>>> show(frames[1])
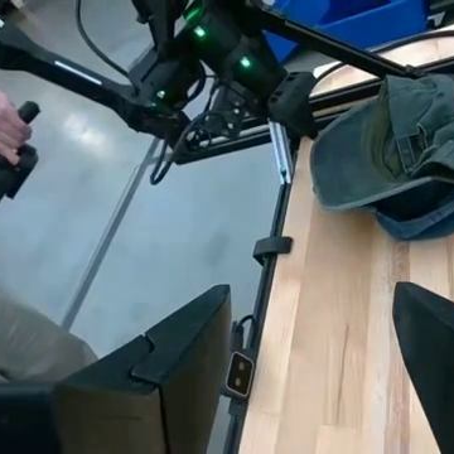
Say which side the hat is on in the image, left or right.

right

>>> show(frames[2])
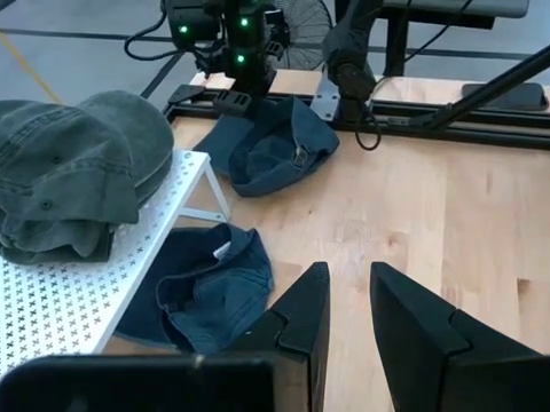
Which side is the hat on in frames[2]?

left

